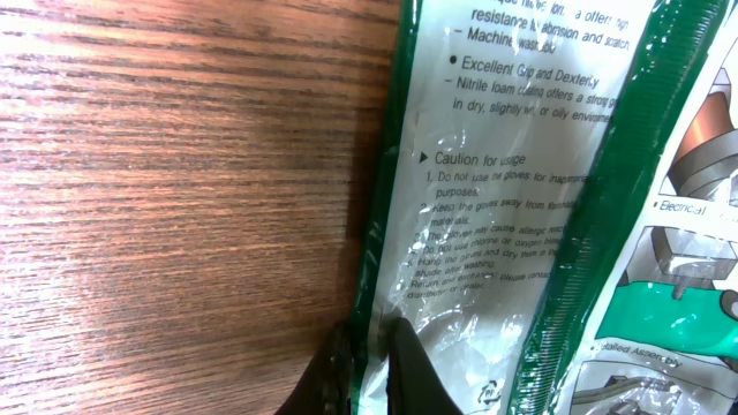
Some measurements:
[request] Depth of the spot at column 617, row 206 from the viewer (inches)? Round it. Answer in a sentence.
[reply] The estimated depth of the spot at column 617, row 206 from the camera is 4 inches.
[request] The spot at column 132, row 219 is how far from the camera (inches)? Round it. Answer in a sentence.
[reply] The photo places the spot at column 132, row 219 at a depth of 3 inches.
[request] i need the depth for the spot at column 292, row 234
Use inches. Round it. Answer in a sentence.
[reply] The camera is separated from the spot at column 292, row 234 by 3 inches.
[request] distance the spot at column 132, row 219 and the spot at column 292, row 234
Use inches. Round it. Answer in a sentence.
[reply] The vector from the spot at column 132, row 219 to the spot at column 292, row 234 has a length of 1 inch.
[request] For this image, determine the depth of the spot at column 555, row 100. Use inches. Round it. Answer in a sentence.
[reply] From where the picture was taken, the spot at column 555, row 100 is about 3 inches away.
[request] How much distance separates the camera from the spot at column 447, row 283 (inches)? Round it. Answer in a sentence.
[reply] The estimated depth of the spot at column 447, row 283 from the camera is 4 inches.
